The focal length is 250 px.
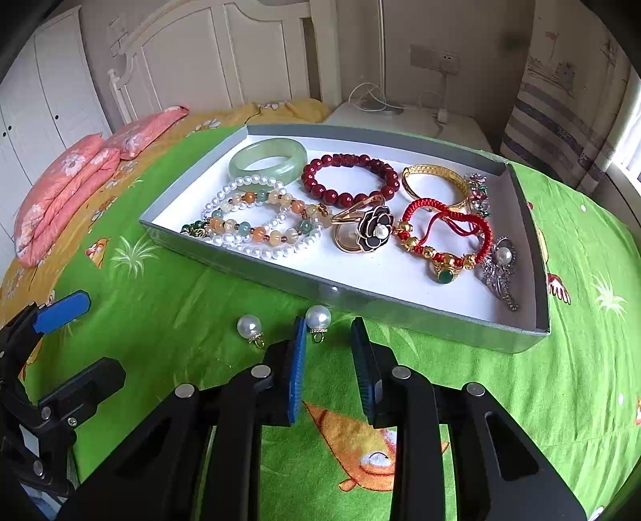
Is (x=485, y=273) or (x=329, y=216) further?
(x=329, y=216)

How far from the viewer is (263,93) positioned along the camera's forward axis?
2.808ft

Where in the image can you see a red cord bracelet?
(449, 231)

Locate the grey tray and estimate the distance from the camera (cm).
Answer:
(421, 317), 10.8 cm

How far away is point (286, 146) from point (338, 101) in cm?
77.3

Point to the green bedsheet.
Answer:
(503, 398)

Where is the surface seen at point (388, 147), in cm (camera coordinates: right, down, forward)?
(6.4, -11.5, 21.6)

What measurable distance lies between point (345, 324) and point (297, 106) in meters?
0.86

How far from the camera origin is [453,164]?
0.647ft

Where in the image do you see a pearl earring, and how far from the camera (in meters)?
[319,319], 0.126 meters

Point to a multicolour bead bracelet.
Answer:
[258,231]

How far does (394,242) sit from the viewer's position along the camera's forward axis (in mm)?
162

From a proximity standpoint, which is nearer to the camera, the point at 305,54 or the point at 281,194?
the point at 281,194

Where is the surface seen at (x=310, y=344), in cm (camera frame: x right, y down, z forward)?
(-0.6, 4.3, 12.8)

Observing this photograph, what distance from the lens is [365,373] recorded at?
82 mm

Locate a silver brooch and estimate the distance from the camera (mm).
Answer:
[499,265], 133 mm

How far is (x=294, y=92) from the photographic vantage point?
0.83m

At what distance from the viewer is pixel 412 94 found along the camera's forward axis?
28.16 inches

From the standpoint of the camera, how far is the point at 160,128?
0.91 m

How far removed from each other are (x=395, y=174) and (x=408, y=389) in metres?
0.17

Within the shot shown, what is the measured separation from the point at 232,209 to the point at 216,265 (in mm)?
56

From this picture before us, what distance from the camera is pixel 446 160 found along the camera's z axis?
199 millimetres
